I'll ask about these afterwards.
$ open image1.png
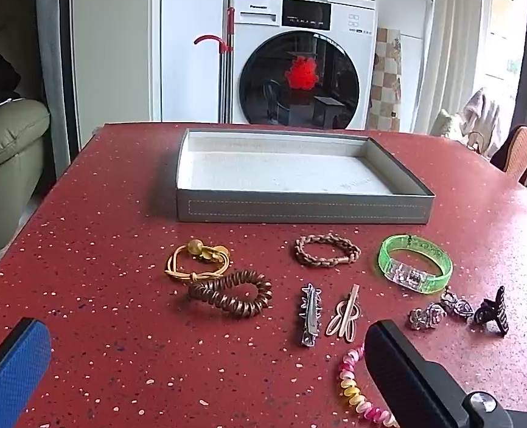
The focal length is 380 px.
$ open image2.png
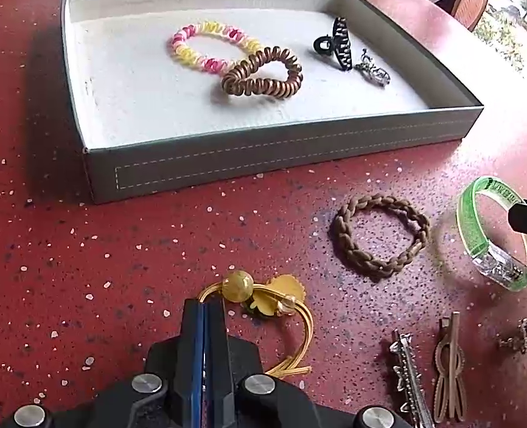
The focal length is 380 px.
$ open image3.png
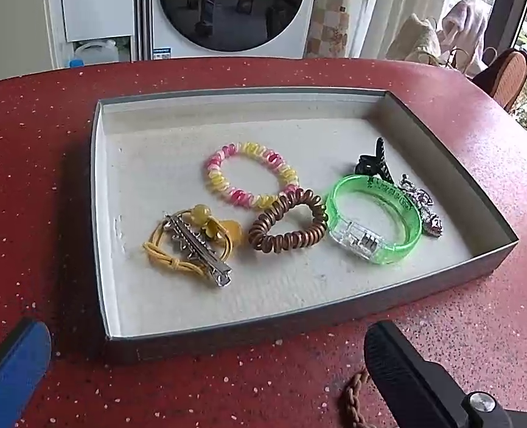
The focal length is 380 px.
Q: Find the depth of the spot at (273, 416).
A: The camera is 0.171 metres from the spot at (273, 416).
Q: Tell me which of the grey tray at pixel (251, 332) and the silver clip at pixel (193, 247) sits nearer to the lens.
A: It's the grey tray.
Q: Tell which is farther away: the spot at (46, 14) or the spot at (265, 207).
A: The spot at (46, 14) is the more distant one.
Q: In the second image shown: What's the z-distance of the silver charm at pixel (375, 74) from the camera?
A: Maybe 0.289 metres.
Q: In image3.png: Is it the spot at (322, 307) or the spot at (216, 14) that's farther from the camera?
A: The spot at (216, 14), it's more distant.
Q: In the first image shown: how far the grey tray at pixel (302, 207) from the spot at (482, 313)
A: 0.204 metres or so.
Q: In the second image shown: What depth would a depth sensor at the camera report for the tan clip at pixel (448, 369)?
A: Maybe 0.157 metres.
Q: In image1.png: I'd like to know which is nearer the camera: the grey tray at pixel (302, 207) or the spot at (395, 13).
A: The grey tray at pixel (302, 207) is nearer the lens.
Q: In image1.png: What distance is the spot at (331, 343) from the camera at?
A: Looks like 0.250 metres.
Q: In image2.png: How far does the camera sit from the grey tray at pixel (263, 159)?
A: Approximately 0.193 metres.
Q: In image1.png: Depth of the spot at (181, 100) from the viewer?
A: Depth: 1.443 metres.
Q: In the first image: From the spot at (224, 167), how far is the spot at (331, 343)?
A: approx 0.310 metres
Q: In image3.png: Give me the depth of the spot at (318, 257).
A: I'd say 0.242 metres.
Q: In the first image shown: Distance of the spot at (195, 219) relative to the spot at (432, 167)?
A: About 0.428 metres.
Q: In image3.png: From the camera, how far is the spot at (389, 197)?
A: 0.287 metres.
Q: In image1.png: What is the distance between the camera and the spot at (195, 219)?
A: It's about 0.373 metres away.
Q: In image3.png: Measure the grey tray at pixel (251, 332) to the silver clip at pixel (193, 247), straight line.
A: The distance is about 0.069 metres.
